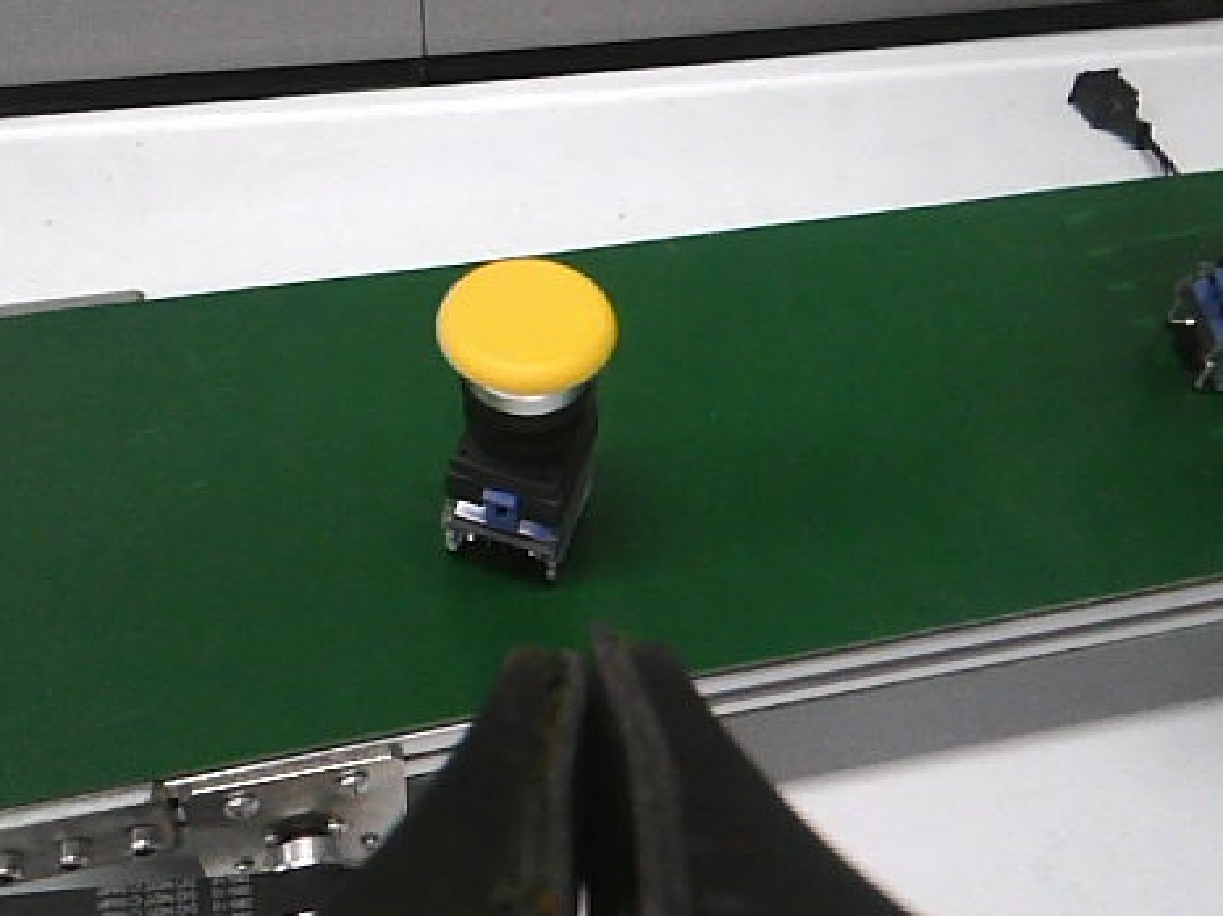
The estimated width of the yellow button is 1.4 inches.
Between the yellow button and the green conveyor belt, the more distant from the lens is the green conveyor belt.
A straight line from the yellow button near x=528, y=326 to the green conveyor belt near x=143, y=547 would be 4.9 inches long.
